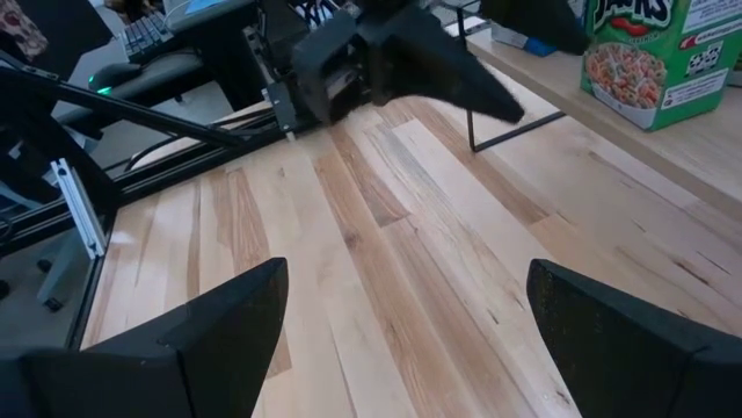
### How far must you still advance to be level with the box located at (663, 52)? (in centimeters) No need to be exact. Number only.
11

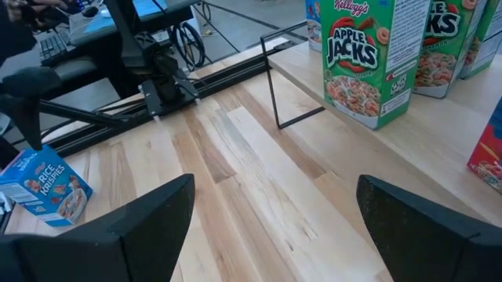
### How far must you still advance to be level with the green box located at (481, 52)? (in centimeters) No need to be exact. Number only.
17

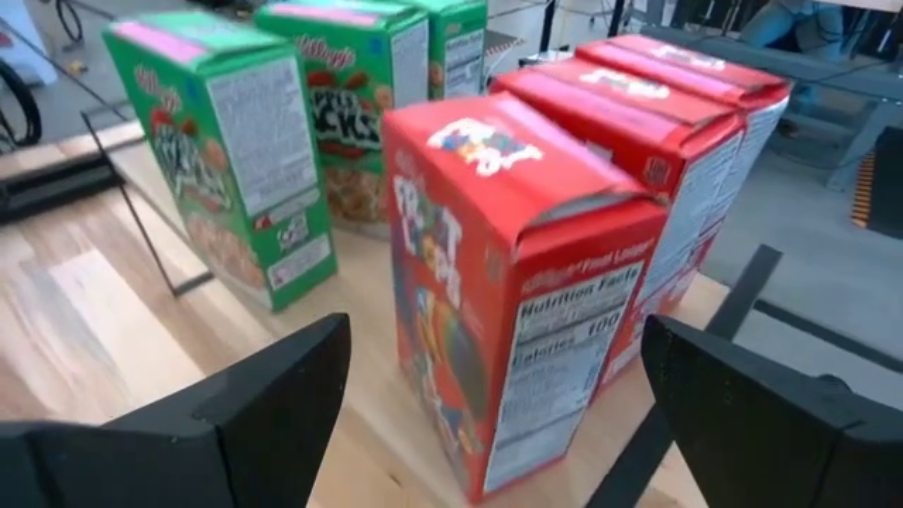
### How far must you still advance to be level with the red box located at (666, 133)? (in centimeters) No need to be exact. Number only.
3

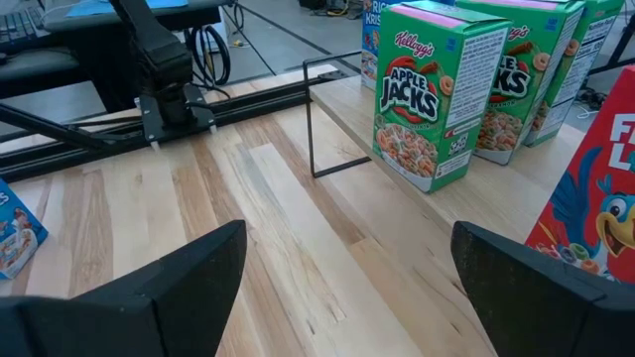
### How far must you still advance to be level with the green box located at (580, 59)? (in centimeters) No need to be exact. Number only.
17

